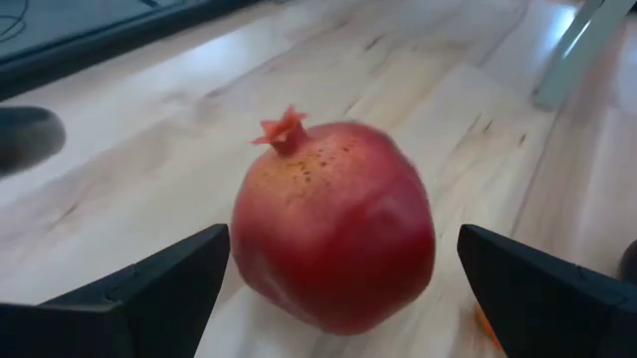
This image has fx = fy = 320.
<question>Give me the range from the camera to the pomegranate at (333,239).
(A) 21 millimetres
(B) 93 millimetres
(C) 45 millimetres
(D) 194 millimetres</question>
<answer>B</answer>
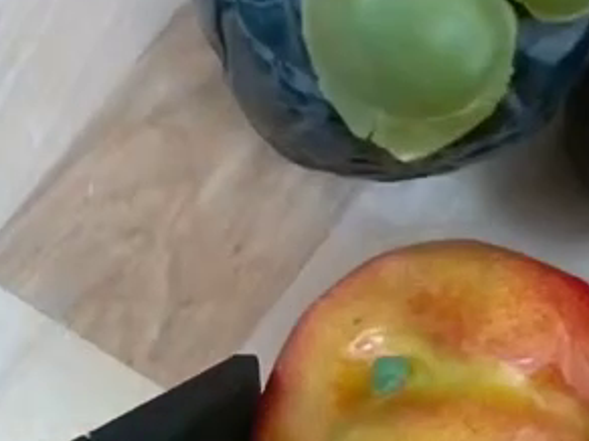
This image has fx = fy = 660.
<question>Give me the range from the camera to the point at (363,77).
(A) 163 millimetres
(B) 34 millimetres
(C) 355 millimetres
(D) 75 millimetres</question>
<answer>D</answer>
